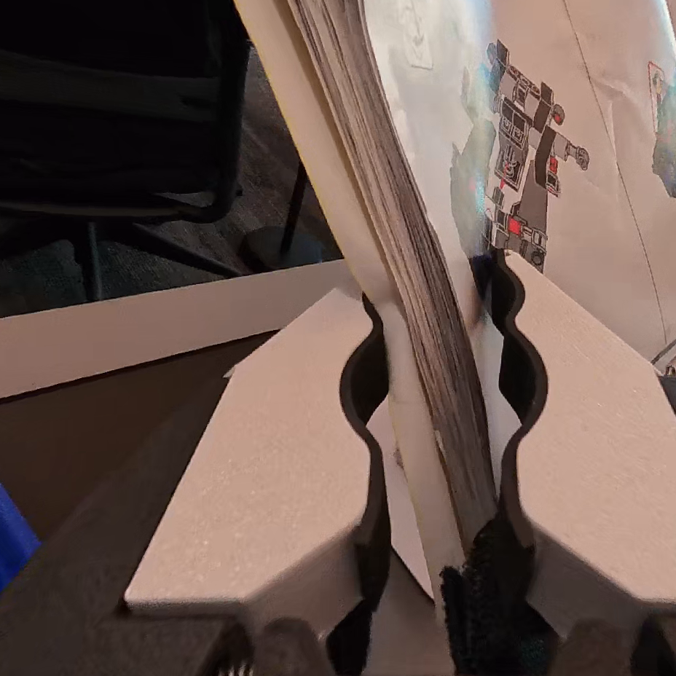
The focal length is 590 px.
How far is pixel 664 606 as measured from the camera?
5.7 centimetres

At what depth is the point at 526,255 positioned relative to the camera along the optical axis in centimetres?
15.5

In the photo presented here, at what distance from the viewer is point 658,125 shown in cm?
22.0

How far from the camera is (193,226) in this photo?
1.78 metres

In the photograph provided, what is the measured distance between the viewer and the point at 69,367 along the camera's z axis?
15.16 inches

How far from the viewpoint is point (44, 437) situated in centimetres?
34.7

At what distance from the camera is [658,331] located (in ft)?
0.69

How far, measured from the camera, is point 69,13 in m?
0.89
